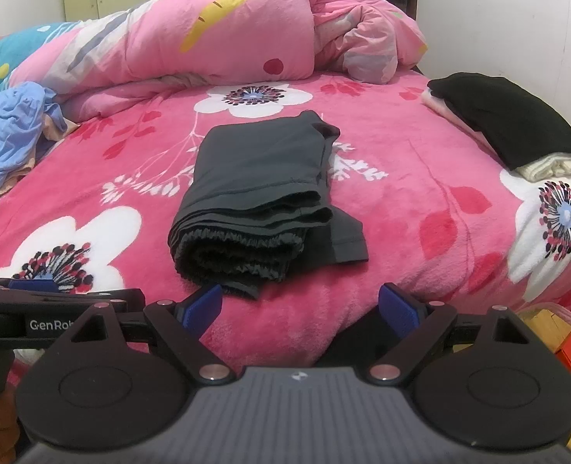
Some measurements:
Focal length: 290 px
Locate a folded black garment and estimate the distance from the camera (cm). column 503, row 117, 33 cm
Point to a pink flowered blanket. column 411, row 198
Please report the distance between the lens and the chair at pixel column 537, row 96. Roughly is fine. This photo doesn't show any chair.
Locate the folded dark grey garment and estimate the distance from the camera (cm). column 256, row 198, 19 cm
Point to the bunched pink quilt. column 218, row 47
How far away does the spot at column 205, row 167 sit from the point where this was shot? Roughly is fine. The spot at column 205, row 167 has a depth from the camera of 26 cm.
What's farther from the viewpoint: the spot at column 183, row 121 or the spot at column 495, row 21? Out of the spot at column 183, row 121 and the spot at column 495, row 21, the one further from the camera is the spot at column 495, row 21.
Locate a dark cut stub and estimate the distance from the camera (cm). This photo doesn't show any dark cut stub.
